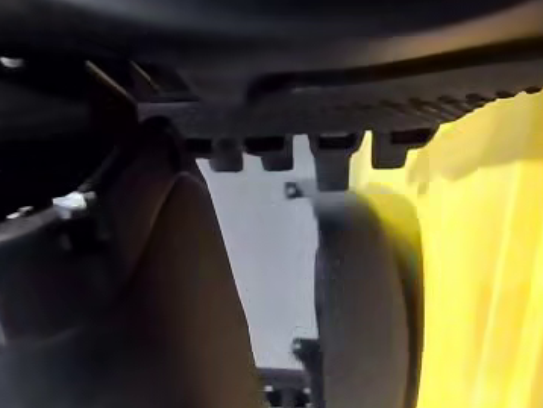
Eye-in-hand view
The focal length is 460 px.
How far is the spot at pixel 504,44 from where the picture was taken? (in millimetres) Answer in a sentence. The distance between the camera and the spot at pixel 504,44 comes out to 55 mm.
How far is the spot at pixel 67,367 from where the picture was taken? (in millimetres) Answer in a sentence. The distance between the camera and the spot at pixel 67,367 comes out to 54 mm.
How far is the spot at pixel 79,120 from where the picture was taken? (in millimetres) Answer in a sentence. The distance between the camera and the spot at pixel 79,120 comes out to 60 mm.
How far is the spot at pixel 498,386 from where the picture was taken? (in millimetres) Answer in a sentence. The distance between the camera and the spot at pixel 498,386 comes out to 107 mm.
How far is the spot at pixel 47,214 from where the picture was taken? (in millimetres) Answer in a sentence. The distance between the camera and the spot at pixel 47,214 comes out to 51 mm.
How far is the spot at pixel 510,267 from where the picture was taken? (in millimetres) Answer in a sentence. The distance between the camera and the spot at pixel 510,267 comes out to 104 mm.
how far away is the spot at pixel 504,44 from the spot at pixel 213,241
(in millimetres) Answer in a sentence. In the real scene, the spot at pixel 213,241 and the spot at pixel 504,44 are separated by 52 mm, point to point.
